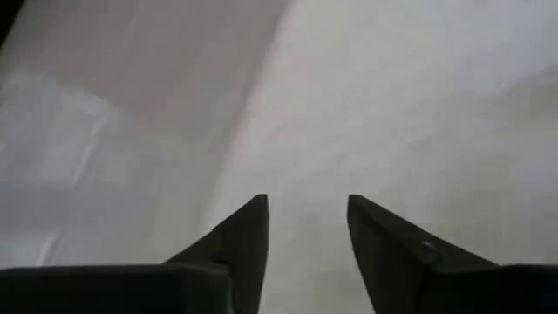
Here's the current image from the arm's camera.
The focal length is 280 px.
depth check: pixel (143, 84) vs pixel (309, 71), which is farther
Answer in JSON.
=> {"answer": "pixel (143, 84)"}
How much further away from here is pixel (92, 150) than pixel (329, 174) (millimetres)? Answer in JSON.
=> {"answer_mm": 58}
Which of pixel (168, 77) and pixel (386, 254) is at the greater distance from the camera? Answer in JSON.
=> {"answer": "pixel (168, 77)"}
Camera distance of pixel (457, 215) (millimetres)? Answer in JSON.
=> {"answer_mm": 141}
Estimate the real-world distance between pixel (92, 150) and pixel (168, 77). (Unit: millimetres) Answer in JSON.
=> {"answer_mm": 85}
